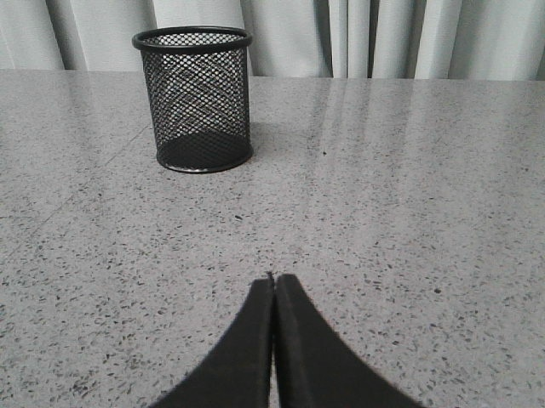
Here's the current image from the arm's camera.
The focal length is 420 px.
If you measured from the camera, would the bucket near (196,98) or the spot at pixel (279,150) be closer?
The bucket near (196,98)
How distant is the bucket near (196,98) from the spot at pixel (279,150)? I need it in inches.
3.5 in
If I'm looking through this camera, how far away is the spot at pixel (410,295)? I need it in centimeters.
21.0 cm
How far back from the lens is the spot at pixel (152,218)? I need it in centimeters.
27.2 cm
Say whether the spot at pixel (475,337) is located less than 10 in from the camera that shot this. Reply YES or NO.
YES
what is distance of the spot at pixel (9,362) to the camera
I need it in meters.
0.177 m
